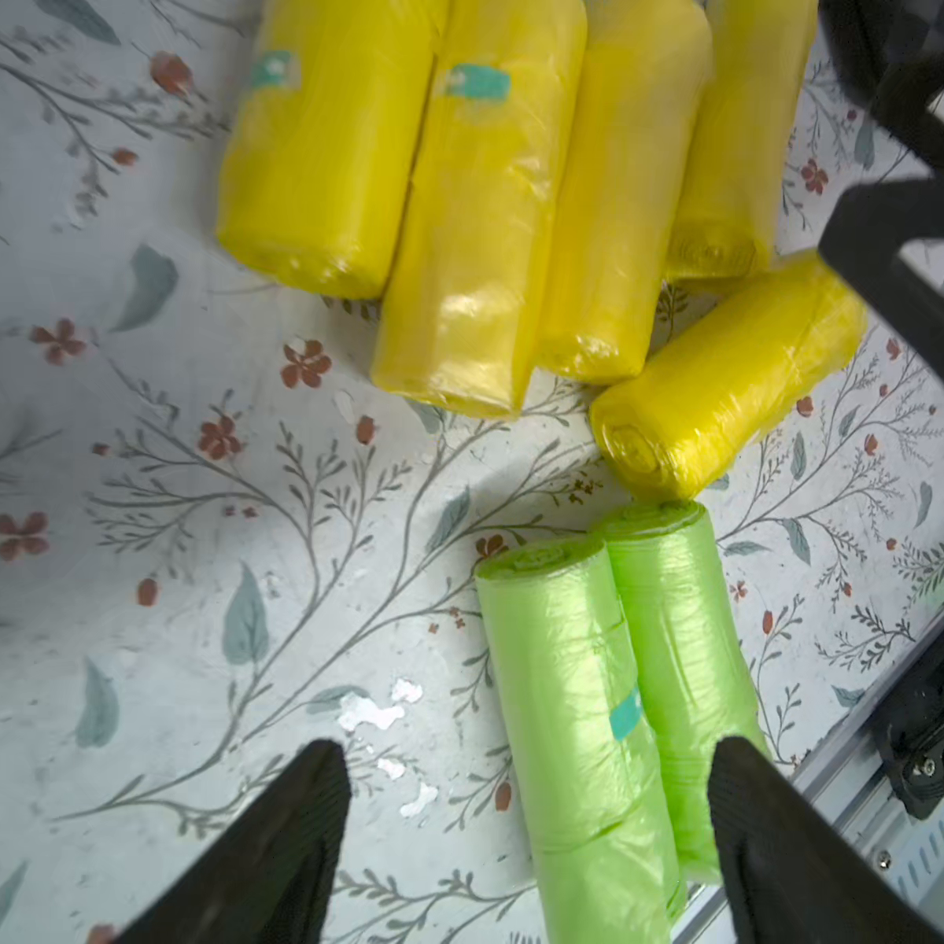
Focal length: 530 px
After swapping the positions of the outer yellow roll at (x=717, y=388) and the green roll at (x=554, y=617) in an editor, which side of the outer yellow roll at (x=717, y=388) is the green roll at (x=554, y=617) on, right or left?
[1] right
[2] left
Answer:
[1] right
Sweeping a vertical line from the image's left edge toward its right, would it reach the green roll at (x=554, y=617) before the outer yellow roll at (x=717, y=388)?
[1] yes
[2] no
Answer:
[1] yes
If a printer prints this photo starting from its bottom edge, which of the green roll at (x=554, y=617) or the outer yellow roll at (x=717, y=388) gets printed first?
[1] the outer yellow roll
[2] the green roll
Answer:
[2] the green roll
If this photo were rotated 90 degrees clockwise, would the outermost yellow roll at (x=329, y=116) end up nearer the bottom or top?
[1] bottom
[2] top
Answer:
[2] top
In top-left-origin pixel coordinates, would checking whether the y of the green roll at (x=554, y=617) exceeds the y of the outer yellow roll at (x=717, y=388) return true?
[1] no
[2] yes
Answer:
[2] yes
